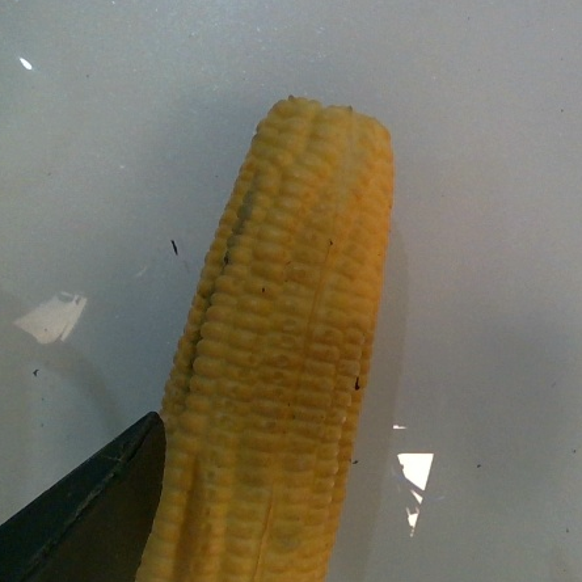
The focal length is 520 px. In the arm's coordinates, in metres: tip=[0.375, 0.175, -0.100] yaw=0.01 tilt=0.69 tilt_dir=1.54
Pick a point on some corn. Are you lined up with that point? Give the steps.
Corn: pixel (277, 378)
Going straight down, the gripper lands at: (363, 429)
Error right in the image ≈ -0.020 m
Error up in the image ≈ 0.012 m
Image right, in the arm's axes = (cos(yaw), sin(yaw)) = (cos(0.01), sin(0.01)) = (1.000, 0.010)
Image up, in the arm's axes = (-sin(yaw), cos(yaw)) = (-0.010, 1.000)
Move = error right * image right + error up * image up = -0.020 * (1.000, 0.010) + 0.012 * (-0.010, 1.000) = (-0.020, 0.012) m
Target = tip + move = (0.375, 0.175) + (-0.020, 0.012) = (0.355, 0.187) m
Distance to move = sqrt((-0.020)^2 + 0.012^2) = 0.023 m
Lined up (within 0.02 m)? 0.023 >= 0.02, so no
